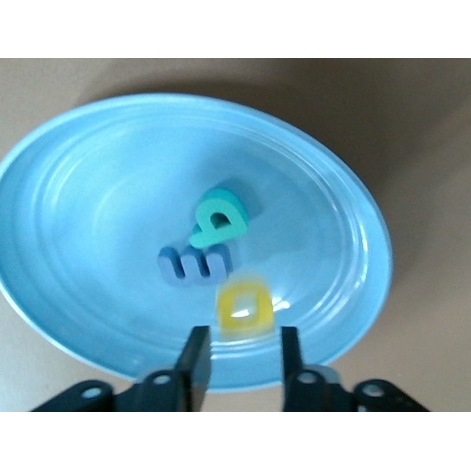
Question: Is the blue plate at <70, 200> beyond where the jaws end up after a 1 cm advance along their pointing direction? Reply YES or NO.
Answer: YES

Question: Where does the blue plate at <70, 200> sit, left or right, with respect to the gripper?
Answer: left

